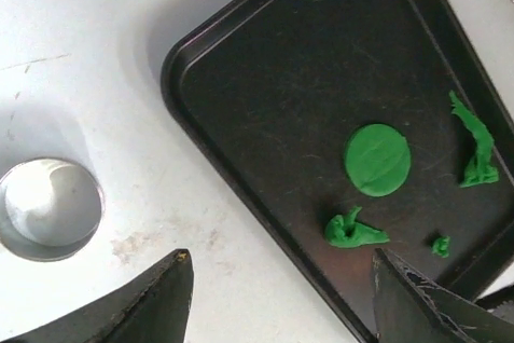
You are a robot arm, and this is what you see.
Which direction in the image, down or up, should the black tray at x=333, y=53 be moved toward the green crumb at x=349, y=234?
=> down
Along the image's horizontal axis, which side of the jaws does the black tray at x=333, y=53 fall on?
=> right
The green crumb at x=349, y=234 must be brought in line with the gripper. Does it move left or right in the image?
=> left
